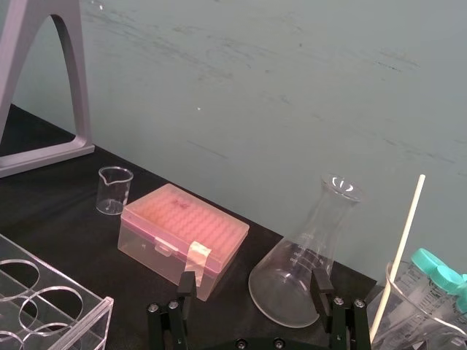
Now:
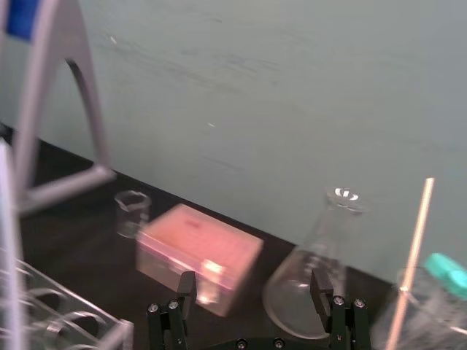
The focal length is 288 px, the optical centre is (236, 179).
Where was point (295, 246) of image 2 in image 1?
[277, 234]
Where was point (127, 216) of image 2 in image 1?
[109, 193]
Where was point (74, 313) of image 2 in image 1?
[51, 288]
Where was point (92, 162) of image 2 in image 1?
[72, 134]
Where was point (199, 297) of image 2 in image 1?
hidden
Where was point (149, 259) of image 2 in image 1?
[133, 237]
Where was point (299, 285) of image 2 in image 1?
[285, 275]
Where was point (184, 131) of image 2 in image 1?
[172, 112]
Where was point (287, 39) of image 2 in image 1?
[286, 26]
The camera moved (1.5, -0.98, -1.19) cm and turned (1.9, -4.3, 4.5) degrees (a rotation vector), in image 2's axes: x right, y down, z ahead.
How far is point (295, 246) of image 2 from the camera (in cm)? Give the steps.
Same point in image 1: (277, 234)
Lens distortion: small
Without the rotation = (277, 234) rotated by (-1.9, 4.3, -4.5) degrees = (304, 240)
Shift in x = 304 − 295 = 9 px, too small to triangulate
Estimated depth ≈ 43.3 cm
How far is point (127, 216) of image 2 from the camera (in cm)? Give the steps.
Same point in image 1: (109, 193)
Lens distortion: small
Without the rotation = (109, 193) rotated by (-1.9, 4.3, -4.5) degrees = (136, 211)
Shift in x = 136 − 127 = 9 px, too small to triangulate
Estimated depth ≈ 36.0 cm
